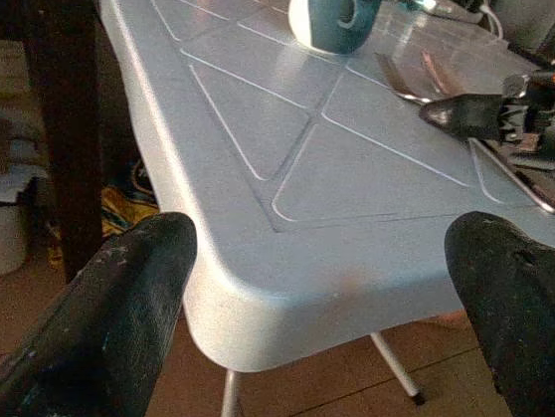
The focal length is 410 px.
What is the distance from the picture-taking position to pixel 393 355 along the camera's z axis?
2.874 ft

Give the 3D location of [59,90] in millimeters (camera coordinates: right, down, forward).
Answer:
(-245, -133, 464)

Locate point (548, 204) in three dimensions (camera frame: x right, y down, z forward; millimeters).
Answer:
(163, -2, 233)

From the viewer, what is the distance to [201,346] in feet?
0.54

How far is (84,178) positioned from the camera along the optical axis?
559 millimetres

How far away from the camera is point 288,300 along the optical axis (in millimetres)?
136

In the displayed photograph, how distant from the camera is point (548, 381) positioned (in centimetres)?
6.3

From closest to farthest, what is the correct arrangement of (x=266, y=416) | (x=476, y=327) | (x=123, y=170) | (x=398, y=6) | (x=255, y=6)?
(x=476, y=327)
(x=255, y=6)
(x=398, y=6)
(x=266, y=416)
(x=123, y=170)

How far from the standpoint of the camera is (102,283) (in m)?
0.07

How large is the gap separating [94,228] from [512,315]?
25.61 inches

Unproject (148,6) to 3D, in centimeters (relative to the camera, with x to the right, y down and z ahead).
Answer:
(-10.3, -16.2, 32.8)

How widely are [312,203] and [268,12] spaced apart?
0.29 metres

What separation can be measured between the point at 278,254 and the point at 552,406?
0.329ft

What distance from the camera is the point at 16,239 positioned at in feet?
2.76

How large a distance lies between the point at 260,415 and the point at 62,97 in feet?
2.12

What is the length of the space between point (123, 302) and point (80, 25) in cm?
44.8

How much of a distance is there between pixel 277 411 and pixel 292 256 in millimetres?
741

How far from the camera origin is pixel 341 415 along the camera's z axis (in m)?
0.81

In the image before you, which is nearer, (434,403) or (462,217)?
(462,217)

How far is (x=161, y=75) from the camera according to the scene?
0.792ft

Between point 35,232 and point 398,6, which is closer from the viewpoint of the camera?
point 398,6

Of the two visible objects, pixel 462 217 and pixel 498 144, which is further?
pixel 498 144

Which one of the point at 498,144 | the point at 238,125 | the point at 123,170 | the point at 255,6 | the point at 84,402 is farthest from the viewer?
the point at 123,170
